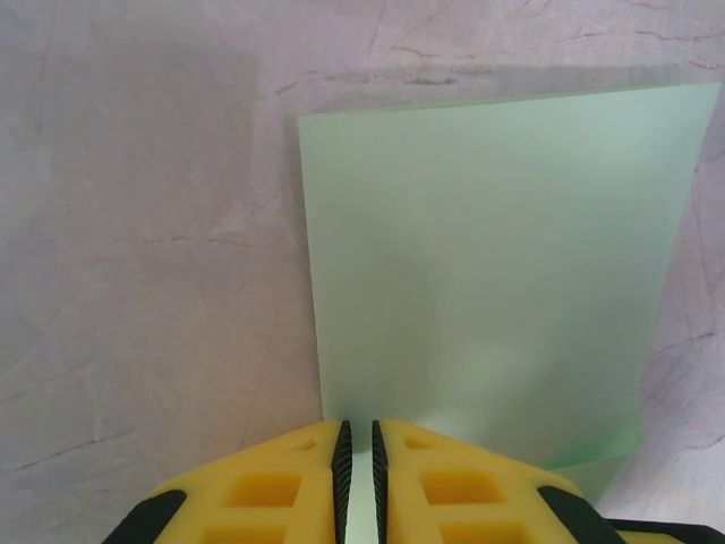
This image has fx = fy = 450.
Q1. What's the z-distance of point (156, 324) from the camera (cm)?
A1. 7.1 centimetres

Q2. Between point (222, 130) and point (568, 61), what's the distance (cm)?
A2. 6.8 centimetres

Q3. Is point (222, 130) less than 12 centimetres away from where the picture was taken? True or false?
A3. true

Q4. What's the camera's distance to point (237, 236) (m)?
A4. 0.072 metres

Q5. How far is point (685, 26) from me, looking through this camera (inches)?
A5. 3.8 inches

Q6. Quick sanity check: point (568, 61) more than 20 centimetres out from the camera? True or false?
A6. false

